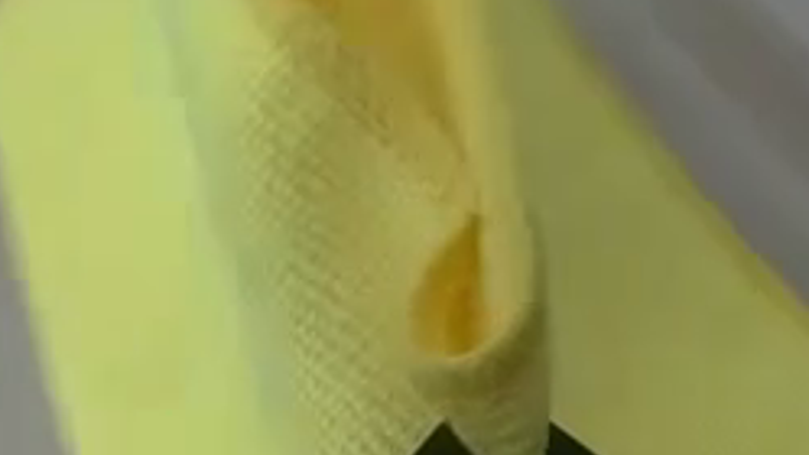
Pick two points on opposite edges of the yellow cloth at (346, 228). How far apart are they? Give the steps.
True span ≈ 15.8 cm
Edges: (72, 441), (578, 49)
Span in the image = √((578 − 72)² + (441 − 49)²) = 640 px
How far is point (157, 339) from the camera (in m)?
0.222
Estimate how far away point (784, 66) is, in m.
0.278
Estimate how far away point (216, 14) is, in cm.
14.6
